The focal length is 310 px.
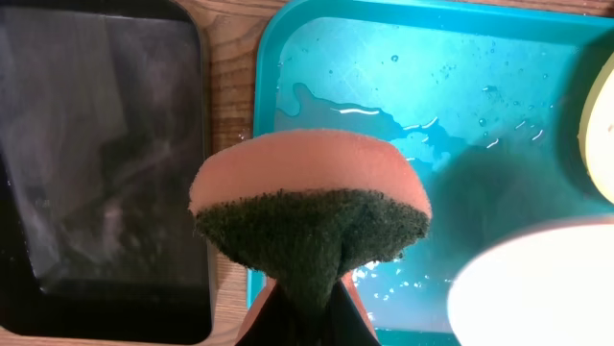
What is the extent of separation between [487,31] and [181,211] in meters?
0.28

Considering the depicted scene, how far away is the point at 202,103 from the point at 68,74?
10.3cm

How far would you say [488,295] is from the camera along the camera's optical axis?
0.980 ft

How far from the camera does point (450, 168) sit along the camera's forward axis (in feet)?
0.83

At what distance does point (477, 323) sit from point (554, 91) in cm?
22.7

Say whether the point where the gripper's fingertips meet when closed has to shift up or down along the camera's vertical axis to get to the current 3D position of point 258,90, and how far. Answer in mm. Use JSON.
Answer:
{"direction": "up", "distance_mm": 93}

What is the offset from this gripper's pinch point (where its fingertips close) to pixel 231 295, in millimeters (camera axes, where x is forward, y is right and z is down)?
(209, -74, 85)

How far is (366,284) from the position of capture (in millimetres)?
295

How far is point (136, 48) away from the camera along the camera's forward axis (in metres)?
0.22

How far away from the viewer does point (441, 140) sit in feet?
0.81

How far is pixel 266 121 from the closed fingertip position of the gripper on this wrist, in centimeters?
16.3

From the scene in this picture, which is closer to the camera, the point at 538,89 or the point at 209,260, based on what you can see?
the point at 538,89

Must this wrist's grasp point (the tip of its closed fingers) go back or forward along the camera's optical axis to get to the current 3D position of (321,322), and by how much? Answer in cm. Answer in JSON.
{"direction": "back", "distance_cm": 2.1}

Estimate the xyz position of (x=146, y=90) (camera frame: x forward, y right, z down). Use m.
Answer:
(0.234, -0.122, -0.063)

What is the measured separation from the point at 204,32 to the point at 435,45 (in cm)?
16.6

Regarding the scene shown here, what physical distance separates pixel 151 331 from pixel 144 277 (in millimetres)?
48

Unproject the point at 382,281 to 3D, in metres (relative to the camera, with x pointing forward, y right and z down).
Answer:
(0.294, 0.070, 0.101)

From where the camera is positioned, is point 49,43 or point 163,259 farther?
point 163,259

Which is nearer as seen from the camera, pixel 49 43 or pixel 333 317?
pixel 333 317

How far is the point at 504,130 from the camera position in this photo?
243mm

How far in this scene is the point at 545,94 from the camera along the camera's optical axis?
0.23 m

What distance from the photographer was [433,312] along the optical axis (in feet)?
1.01

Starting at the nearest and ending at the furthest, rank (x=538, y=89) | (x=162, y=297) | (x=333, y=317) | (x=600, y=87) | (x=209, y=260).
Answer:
1. (x=333, y=317)
2. (x=600, y=87)
3. (x=538, y=89)
4. (x=209, y=260)
5. (x=162, y=297)

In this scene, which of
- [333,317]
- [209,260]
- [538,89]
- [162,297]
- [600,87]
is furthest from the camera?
[162,297]

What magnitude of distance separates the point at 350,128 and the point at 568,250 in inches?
9.07

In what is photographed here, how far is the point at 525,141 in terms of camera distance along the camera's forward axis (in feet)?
0.81

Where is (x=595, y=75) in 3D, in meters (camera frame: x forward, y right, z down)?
(0.228, 0.212, -0.073)
